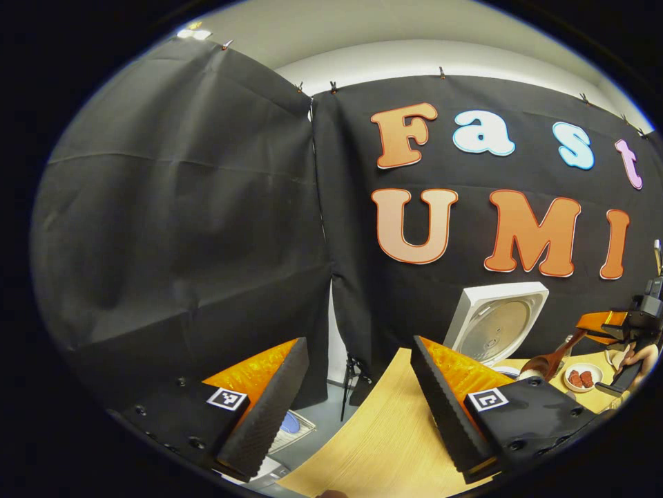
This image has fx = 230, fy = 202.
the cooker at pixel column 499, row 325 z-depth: 310 millimetres
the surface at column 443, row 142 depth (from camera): 623 millimetres
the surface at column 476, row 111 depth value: 532 millimetres
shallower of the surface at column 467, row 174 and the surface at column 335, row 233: the surface at column 467, row 174
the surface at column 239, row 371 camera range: 99 millimetres
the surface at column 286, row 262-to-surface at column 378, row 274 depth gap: 143 millimetres
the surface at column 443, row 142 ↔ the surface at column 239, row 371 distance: 853 millimetres
